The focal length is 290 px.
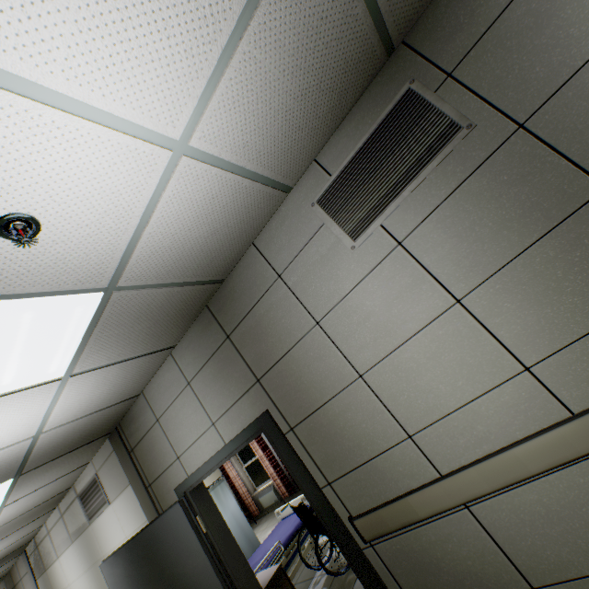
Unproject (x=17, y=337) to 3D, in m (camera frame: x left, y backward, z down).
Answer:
(1.55, -1.65, 0.24)

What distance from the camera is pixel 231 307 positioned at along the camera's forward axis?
2670mm

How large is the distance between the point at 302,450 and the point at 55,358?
1932 millimetres

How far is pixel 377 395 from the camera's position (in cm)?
204

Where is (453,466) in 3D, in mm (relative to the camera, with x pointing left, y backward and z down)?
(-987, -1830, 1067)

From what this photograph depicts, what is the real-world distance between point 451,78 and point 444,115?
194 mm

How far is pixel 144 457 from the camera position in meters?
3.68

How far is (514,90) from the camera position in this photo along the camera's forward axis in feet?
4.95

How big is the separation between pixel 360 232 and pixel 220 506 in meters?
6.15

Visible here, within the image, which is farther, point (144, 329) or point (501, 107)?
point (144, 329)

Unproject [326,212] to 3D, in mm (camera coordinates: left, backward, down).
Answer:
(-226, -2096, -586)

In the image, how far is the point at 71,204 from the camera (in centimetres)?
126

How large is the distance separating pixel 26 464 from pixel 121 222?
128 inches

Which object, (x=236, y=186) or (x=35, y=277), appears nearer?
(x=35, y=277)

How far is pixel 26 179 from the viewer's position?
1.09 metres

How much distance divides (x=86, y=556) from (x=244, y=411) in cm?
492

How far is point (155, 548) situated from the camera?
3242 millimetres

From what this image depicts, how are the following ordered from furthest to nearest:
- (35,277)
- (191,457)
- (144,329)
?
(191,457) > (144,329) > (35,277)

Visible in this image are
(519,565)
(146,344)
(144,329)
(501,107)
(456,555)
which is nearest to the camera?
(501,107)

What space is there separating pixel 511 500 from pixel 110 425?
4163 mm

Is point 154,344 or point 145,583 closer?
point 154,344

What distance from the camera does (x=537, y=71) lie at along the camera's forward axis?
57.3 inches

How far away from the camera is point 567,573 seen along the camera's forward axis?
5.20 ft
